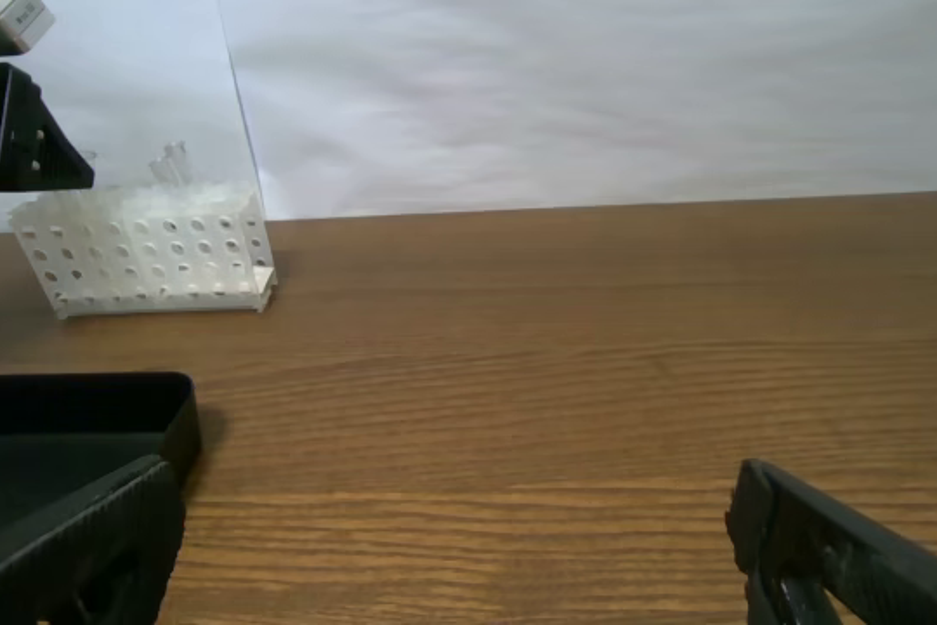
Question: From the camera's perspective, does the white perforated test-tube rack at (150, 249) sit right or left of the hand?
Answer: left

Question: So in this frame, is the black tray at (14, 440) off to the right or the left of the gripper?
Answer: left

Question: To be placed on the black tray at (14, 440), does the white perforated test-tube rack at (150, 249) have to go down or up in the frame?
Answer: down

